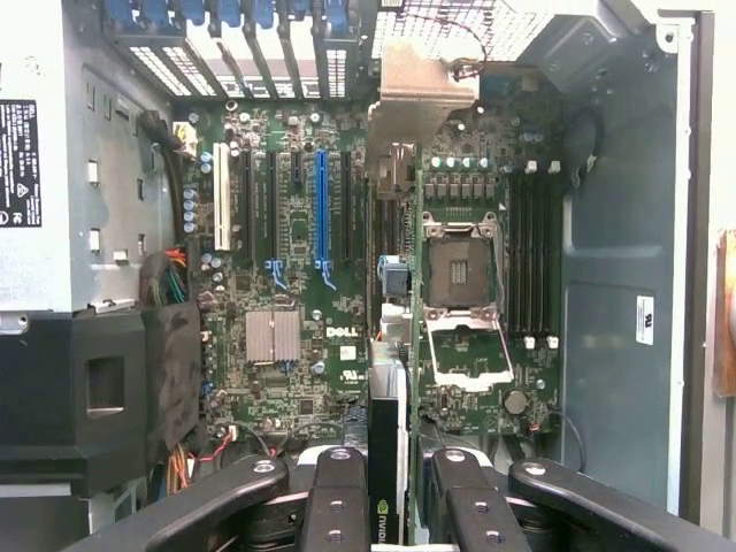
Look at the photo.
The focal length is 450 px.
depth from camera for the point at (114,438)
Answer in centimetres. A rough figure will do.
It's about 25 cm away.
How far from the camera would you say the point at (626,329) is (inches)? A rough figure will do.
The depth is 12 in.
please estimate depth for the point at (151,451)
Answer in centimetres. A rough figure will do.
Approximately 28 cm.
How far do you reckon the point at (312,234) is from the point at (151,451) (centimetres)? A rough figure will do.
Close to 20 cm.
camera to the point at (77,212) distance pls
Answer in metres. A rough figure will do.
It's 0.24 m away.
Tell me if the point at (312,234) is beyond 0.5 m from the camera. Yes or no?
no
